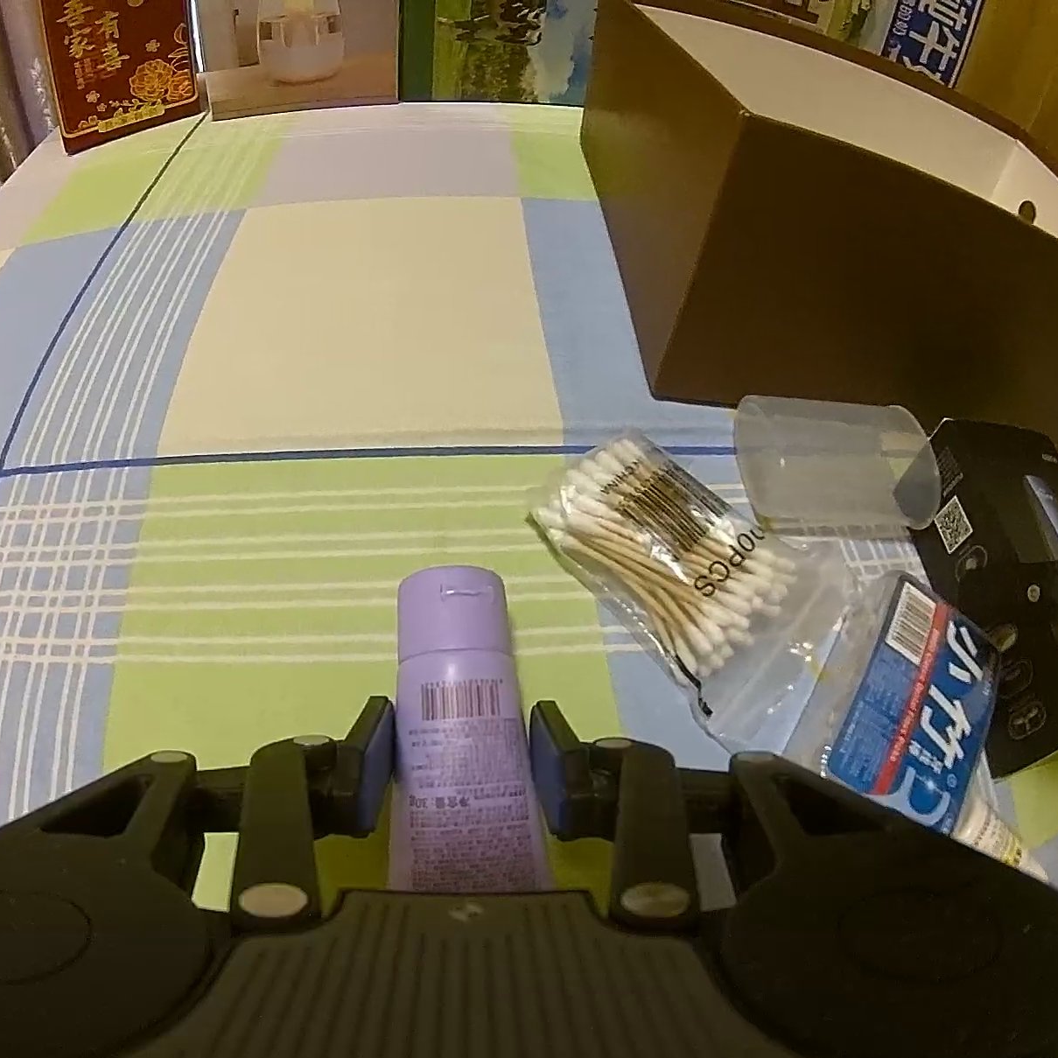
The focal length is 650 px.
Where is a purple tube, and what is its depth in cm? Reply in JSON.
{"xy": [465, 819], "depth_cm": 12.4}
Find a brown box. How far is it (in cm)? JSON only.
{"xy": [820, 219], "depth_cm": 15.8}
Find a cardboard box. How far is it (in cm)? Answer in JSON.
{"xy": [1009, 500], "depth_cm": 17.1}
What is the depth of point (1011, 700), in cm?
15.4
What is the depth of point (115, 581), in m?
0.187
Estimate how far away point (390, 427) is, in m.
0.224
